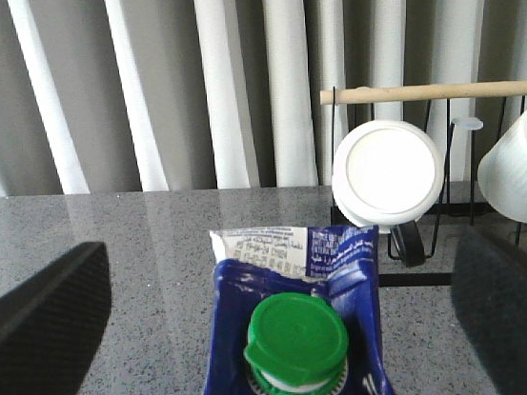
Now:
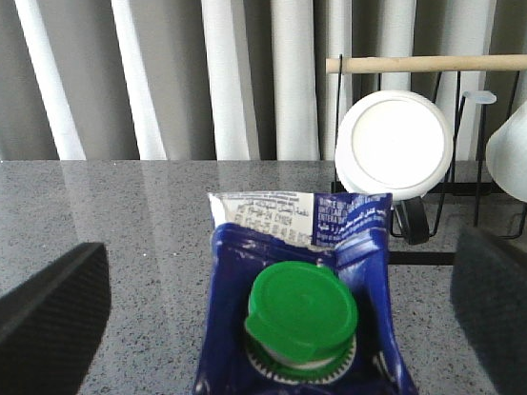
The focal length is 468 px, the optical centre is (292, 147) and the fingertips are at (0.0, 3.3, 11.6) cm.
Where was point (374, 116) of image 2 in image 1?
[367, 145]
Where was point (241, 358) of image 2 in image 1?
[243, 384]
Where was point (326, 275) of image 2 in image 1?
[319, 304]
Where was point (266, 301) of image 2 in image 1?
[263, 330]
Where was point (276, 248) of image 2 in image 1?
[273, 281]
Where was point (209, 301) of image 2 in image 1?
[212, 331]
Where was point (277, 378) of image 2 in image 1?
out of view
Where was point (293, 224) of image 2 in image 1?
[289, 257]
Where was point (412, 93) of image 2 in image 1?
[403, 122]
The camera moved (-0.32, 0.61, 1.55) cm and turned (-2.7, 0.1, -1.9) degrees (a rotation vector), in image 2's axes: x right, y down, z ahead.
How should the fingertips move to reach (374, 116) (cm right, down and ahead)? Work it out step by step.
In image 1: (367, 145)
Lens distortion: small
With the camera's turn undone = (367, 145) rotated by (2.7, -0.1, 1.9) degrees = (367, 125)
Shift in y = 125 - 116 = 9 px, too small to triangulate
Depth ≈ 35.4 cm
Right of the camera = (x - centre x) * depth / focal length = (374 - 292) * 35.4 / 468 = 6.2 cm
Down from the camera = (y - centre y) * depth / focal length = (116 - 147) * 35.4 / 468 = -2.3 cm
From the fingertips = (right, down, depth) - fingertips = (6.2, -2.3, 35.4) - (0.0, 3.3, 11.6) = (6.2, -5.6, 23.8) cm
Between the fingers? no
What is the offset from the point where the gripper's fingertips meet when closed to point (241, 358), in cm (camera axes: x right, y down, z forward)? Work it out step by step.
In image 1: (243, 384)
Lens distortion: small
With the camera's turn undone = (243, 384) rotated by (2.7, -0.1, 1.9) degrees = (236, 355)
Shift in x = 236 - 241 = -5 px, too small to triangulate
Depth ≈ 12.6 cm
Right of the camera = (x - centre x) * depth / focal length = (241 - 292) * 12.6 / 468 = -1.4 cm
Down from the camera = (y - centre y) * depth / focal length = (358 - 147) * 12.6 / 468 = 5.7 cm
From the fingertips = (right, down, depth) - fingertips = (-1.4, 5.7, 12.6) - (0.0, 3.3, 11.6) = (-1.4, 2.4, 1.0) cm
Between the fingers? no
